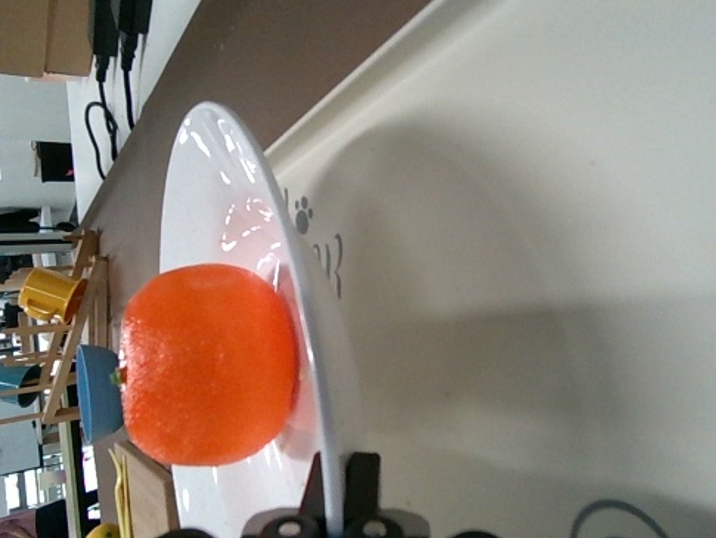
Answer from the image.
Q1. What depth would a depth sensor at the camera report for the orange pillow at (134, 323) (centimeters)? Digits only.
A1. no orange pillow visible

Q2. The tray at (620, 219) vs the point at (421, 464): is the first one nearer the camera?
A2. yes

